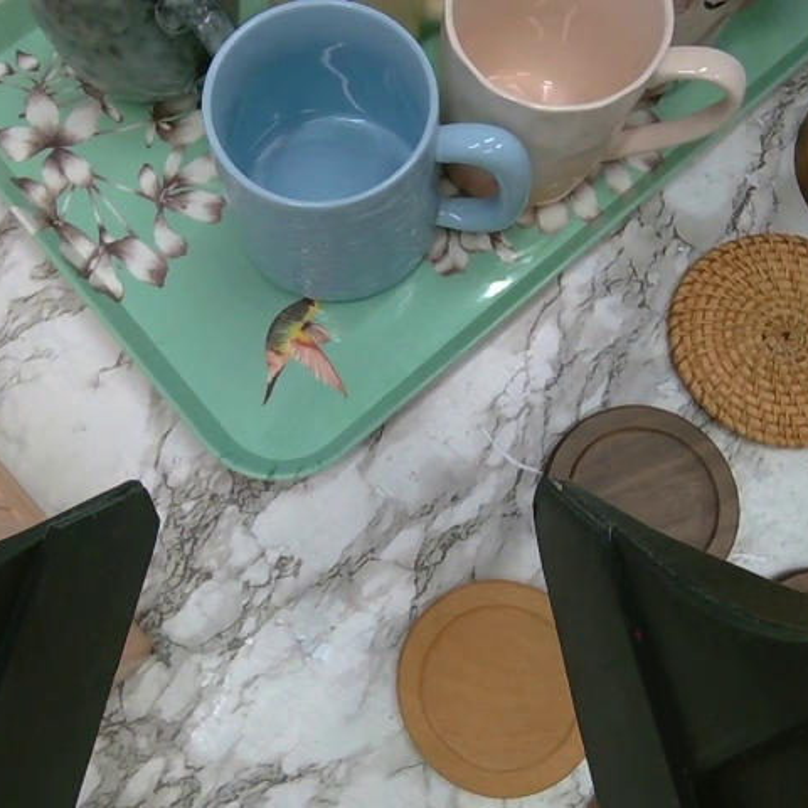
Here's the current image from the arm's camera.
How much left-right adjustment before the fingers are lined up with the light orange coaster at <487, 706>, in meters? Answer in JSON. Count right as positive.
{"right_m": 0.056}
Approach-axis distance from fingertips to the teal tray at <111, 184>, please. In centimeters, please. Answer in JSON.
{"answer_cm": 22.9}
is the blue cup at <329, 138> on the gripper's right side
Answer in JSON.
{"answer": false}
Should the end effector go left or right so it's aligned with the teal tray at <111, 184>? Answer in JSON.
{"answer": "left"}
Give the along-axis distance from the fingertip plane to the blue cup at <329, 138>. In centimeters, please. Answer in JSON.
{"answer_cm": 23.4}
